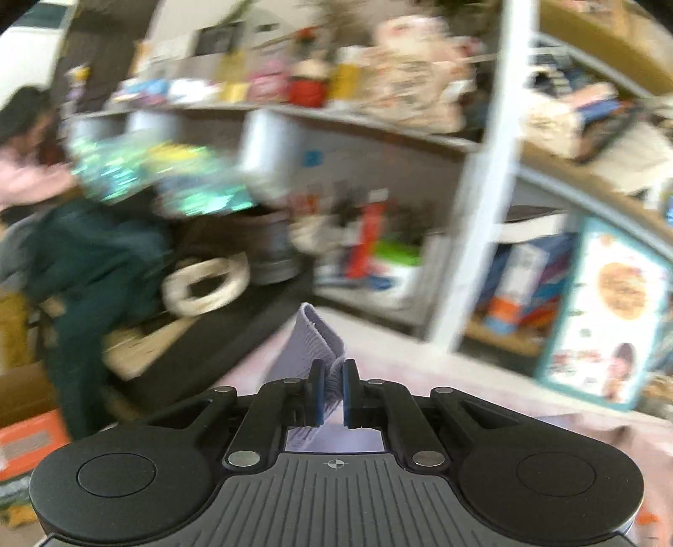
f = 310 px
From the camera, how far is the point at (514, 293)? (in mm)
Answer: 419 mm
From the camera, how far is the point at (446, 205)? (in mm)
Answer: 598 mm
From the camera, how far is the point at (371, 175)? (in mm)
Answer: 690 mm
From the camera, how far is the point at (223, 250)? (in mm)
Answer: 376 mm
